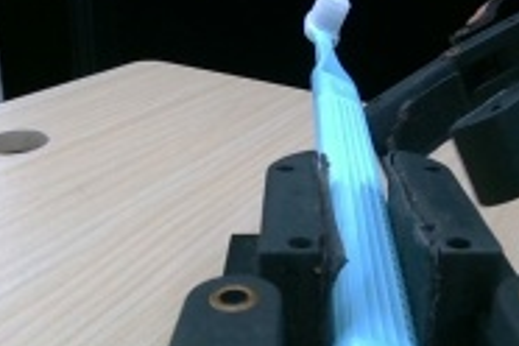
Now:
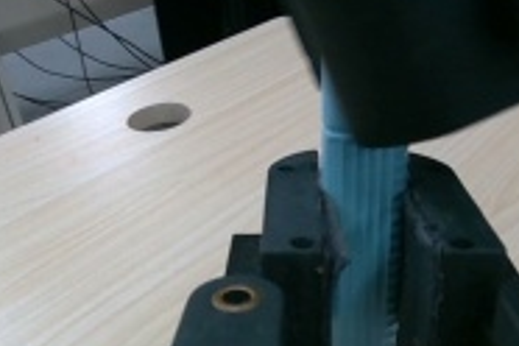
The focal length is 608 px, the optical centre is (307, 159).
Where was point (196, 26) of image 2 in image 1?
[44, 79]
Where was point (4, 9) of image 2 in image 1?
out of view
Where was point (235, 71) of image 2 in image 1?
[94, 104]
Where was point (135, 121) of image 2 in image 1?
out of view
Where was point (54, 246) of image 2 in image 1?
out of view
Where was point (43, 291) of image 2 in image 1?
out of view
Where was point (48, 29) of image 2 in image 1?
out of view
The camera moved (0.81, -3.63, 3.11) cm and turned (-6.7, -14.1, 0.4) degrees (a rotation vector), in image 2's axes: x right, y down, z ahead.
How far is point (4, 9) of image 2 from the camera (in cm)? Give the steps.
Match in image 1: out of view, so can't triangulate
Depth ≈ 156.9 cm
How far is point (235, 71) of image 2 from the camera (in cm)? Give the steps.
Match in image 1: (94, 104)
Lens distortion: small
Corrected for the turn = (94, 104) rotated by (6.7, 14.1, -0.4) degrees = (249, 37)
Parallax in y = 37 - 71 = -34 px
Pixels from centre = 37 - 159 = -122 px
Depth = (focal length × move down - pixels from centre × move ahead) / parallax = (608 × (-3.63) - (-122) × 3.11) / (-34) = (-2207.04 - (-379.42)) / (-34) = -1827.62 / (-34) = 53.8 cm
